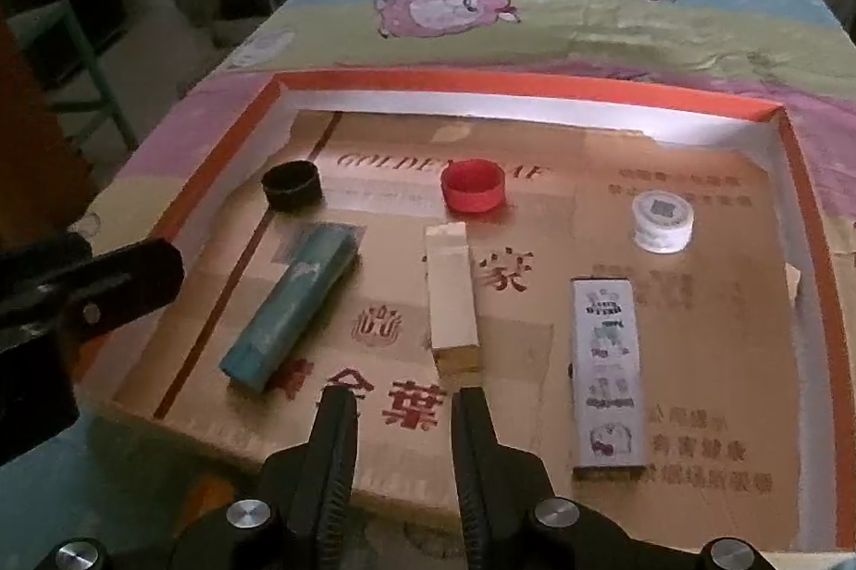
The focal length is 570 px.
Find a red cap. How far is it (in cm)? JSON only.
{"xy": [472, 187], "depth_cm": 26.4}
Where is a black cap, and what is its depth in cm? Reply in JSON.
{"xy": [291, 184], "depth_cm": 28.7}
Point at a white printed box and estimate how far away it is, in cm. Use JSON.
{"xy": [609, 372], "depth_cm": 18.8}
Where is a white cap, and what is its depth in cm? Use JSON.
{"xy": [662, 221], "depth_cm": 22.5}
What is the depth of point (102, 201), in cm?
33.2
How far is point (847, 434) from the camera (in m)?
0.139
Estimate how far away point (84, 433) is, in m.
0.218
